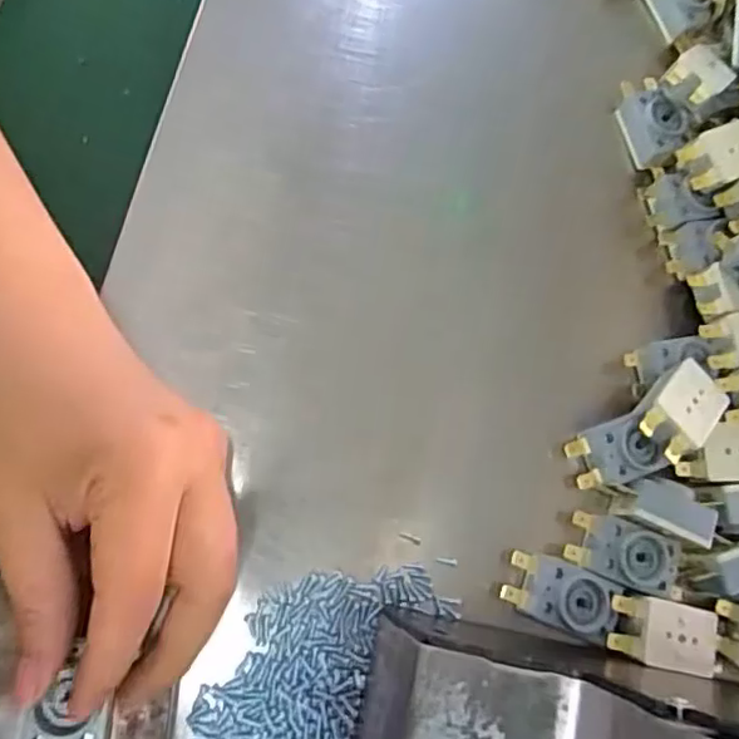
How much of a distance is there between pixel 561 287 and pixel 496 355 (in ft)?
0.194

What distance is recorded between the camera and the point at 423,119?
38.5 centimetres

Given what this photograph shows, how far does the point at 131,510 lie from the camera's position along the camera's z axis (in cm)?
21.0

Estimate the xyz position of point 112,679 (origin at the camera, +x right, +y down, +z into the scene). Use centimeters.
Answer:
(-7.7, 9.3, 21.7)

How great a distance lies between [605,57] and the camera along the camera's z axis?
0.385 metres

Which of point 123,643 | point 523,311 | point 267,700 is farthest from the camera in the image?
point 523,311

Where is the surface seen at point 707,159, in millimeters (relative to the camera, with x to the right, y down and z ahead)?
(163, -102, 331)

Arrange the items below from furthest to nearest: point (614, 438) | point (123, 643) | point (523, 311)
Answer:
point (523, 311) → point (614, 438) → point (123, 643)

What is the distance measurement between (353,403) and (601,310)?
0.167 metres

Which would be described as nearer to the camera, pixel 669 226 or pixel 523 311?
pixel 669 226

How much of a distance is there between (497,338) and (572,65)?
0.163 metres

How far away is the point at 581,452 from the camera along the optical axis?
1.060ft

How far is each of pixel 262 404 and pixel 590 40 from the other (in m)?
0.297

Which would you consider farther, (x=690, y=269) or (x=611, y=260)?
(x=611, y=260)

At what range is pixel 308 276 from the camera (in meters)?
0.442

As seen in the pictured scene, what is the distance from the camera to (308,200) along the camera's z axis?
0.419 m

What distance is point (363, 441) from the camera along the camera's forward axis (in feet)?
1.520

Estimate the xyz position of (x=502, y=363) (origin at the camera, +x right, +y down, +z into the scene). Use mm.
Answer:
(83, -5, 437)

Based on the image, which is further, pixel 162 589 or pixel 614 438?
pixel 614 438

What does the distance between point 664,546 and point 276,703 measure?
176 millimetres

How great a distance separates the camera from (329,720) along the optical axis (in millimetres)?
284

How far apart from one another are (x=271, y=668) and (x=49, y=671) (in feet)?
0.303

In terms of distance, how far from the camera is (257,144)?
0.406 meters
